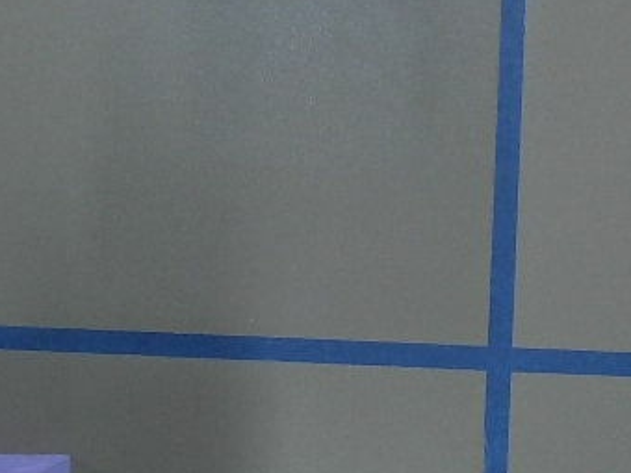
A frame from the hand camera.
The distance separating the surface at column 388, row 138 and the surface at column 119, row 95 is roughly 11.4cm.
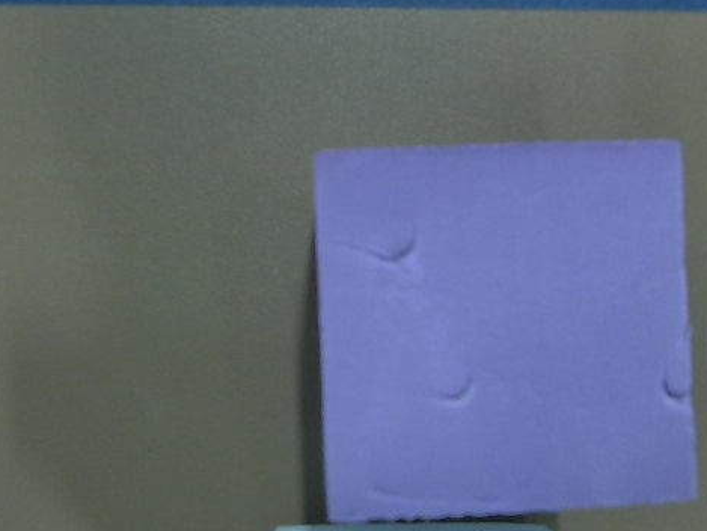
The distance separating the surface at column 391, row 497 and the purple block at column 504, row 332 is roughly 3.0cm.
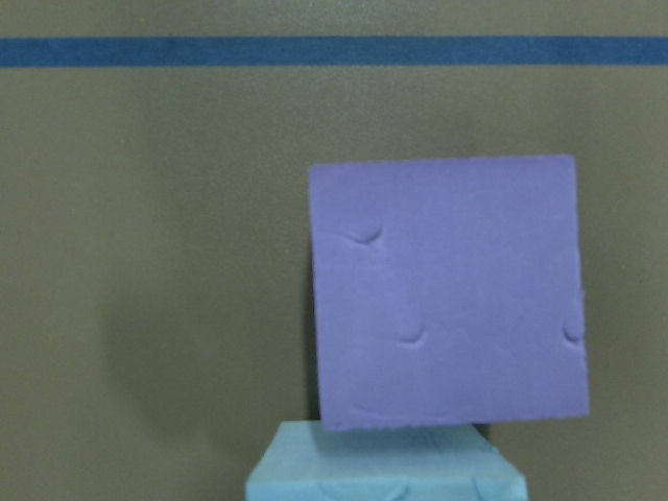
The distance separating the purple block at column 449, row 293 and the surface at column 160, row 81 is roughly 12.4cm.
